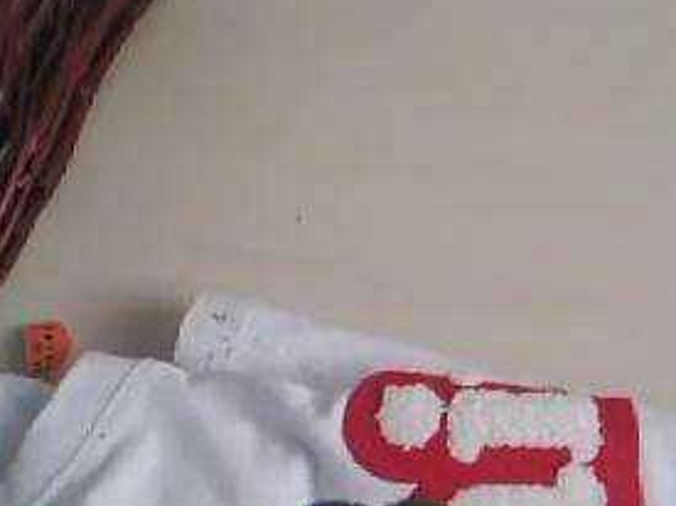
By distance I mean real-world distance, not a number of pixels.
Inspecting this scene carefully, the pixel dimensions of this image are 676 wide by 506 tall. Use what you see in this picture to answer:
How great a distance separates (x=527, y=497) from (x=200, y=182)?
198 mm

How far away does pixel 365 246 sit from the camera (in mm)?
456

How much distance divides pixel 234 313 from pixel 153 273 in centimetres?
6.4

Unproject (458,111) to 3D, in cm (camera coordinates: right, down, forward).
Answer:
(4.8, -5.7, 48.4)

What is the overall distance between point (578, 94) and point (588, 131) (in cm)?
1.9

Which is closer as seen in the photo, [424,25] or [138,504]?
[138,504]

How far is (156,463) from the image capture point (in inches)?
14.61

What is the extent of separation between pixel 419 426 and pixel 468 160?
13.6 cm

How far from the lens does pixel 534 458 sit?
0.364m

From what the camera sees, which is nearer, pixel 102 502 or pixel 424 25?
pixel 102 502

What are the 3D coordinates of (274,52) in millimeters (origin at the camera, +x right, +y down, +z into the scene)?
(-27, -86, 520)

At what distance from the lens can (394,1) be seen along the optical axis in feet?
1.713

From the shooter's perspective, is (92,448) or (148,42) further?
(148,42)

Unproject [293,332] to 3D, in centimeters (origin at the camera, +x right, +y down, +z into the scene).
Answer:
(-1.5, 2.7, 41.6)

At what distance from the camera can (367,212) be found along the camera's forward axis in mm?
465

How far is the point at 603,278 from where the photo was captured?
43.0cm

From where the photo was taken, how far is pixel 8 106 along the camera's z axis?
0.477 meters

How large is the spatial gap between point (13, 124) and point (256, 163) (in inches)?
3.79

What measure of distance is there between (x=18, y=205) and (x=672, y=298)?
0.255m

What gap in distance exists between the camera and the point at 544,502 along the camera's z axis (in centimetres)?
36.0

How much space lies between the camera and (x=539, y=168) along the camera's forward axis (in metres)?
0.461
